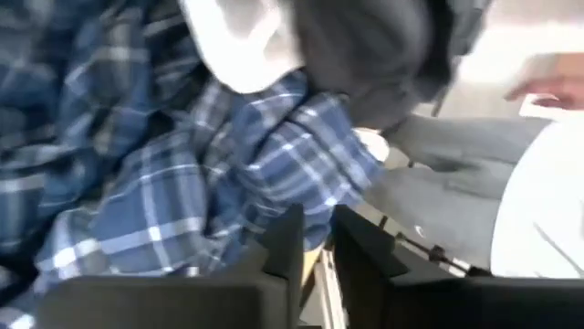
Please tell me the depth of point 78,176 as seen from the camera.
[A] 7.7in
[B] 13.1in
[A]
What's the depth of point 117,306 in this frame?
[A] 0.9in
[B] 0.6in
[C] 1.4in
[C]
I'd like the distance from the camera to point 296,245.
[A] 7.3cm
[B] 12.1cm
[A]
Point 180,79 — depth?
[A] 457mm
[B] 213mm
[B]
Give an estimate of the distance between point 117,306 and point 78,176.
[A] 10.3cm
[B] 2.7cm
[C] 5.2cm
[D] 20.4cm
[D]
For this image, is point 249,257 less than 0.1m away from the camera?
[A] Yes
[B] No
[A]
